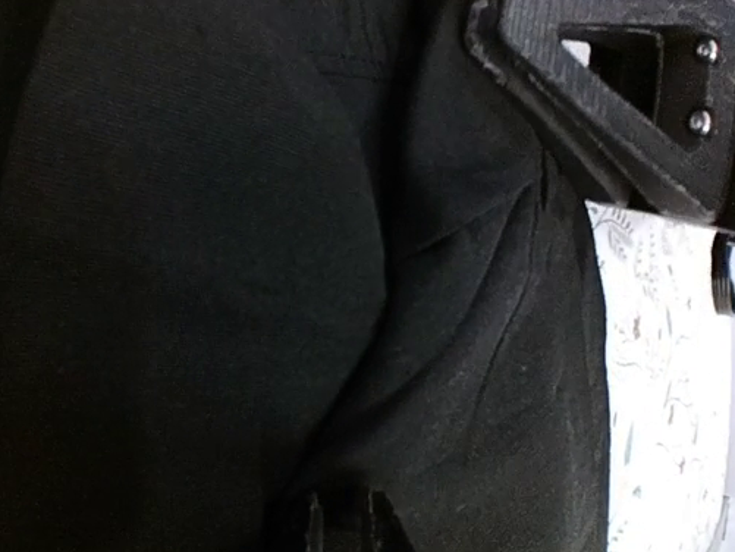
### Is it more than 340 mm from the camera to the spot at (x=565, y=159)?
nope

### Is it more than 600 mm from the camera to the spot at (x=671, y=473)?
nope

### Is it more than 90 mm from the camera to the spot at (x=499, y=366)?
yep

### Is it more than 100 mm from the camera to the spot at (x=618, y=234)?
yep

